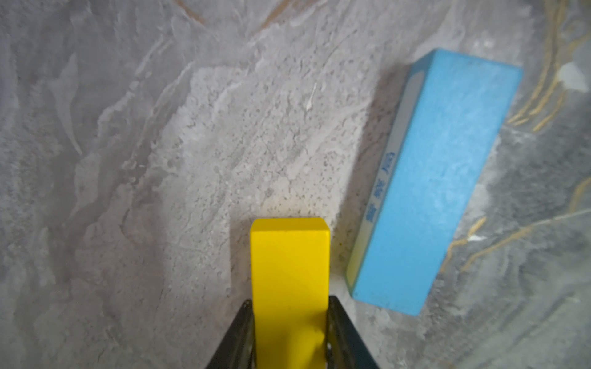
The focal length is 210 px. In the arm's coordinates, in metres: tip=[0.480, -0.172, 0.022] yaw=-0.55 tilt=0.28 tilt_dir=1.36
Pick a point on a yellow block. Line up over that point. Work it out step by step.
Yellow block: at (278, 306)
Going straight down, the gripper lands at: (290, 305)
Offset right in the image: about -0.004 m
Offset up in the image: about 0.012 m
Image right, in the arm's axes = (cos(yaw), sin(yaw)) = (cos(-0.55), sin(-0.55)) = (0.853, -0.523)
Image up, in the arm's axes = (-sin(yaw), cos(yaw)) = (0.523, 0.853)
Move = offset right * image right + offset up * image up = -0.004 * (0.853, -0.523) + 0.012 * (0.523, 0.853) = (0.003, 0.012) m
New position = tip + move = (0.480, -0.172) + (0.003, 0.012) = (0.483, -0.160) m
Length of the move = sqrt(0.003^2 + 0.012^2) = 0.012 m
Already lined up (within 0.02 m)? 0.012 < 0.02, so yes
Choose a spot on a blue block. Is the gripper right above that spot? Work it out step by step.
Blue block: at (460, 89)
Going straight down, the gripper lands at: (290, 305)
Offset right in the image: about 0.055 m
Offset up in the image: about 0.085 m
Image right, in the arm's axes = (cos(yaw), sin(yaw)) = (cos(-0.55), sin(-0.55)) = (0.853, -0.523)
Image up, in the arm's axes = (-sin(yaw), cos(yaw)) = (0.523, 0.853)
Move = offset right * image right + offset up * image up = 0.055 * (0.853, -0.523) + 0.085 * (0.523, 0.853) = (0.091, 0.044) m
New position = tip + move = (0.480, -0.172) + (0.091, 0.044) = (0.571, -0.128) m
Length of the move = sqrt(0.091^2 + 0.044^2) = 0.101 m
Lined up (within 0.02 m)? 0.101 >= 0.02, so no
